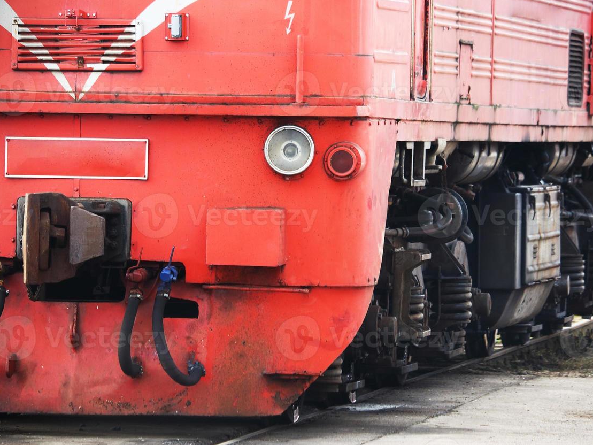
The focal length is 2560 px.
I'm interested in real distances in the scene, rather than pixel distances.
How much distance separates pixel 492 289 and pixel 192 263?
5.74m

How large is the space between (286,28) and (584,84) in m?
8.17

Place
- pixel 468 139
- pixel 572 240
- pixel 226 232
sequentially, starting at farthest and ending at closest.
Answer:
pixel 572 240 → pixel 468 139 → pixel 226 232

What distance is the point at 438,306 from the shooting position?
17.4m

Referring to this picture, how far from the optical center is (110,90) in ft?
44.0

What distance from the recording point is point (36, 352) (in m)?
13.6

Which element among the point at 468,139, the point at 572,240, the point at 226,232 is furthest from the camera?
the point at 572,240

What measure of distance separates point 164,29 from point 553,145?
7.44 meters

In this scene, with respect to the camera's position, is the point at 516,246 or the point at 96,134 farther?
the point at 516,246

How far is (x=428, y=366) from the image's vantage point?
20.2 m

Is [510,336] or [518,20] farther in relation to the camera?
[510,336]

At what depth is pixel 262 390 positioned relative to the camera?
13.4m

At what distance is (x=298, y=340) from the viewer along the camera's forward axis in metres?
13.3

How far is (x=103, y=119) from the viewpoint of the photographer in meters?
13.5

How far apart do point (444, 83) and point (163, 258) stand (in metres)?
2.90

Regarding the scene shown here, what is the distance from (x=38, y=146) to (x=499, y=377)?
6.62 m

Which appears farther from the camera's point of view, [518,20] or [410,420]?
[518,20]

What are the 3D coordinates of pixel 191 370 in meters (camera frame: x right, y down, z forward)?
(-0.55, 0.77, 13.33)

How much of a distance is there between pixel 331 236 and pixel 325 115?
65 cm

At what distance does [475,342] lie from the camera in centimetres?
2098

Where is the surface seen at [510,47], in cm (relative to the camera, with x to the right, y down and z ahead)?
(149, -122, 1780)

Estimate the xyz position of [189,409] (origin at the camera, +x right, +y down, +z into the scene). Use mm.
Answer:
(-563, 987, 13475)

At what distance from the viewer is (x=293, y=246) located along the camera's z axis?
13275 millimetres
